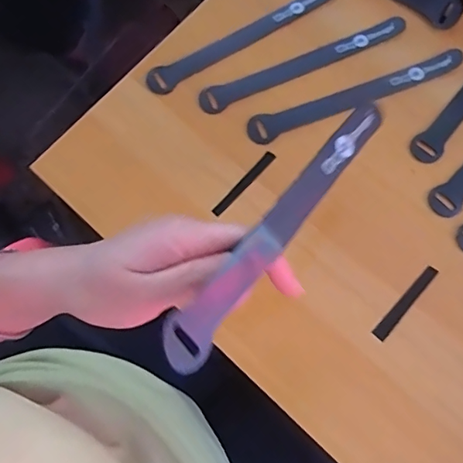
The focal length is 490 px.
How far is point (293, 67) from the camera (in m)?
0.447
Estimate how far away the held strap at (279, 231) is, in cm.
25.9
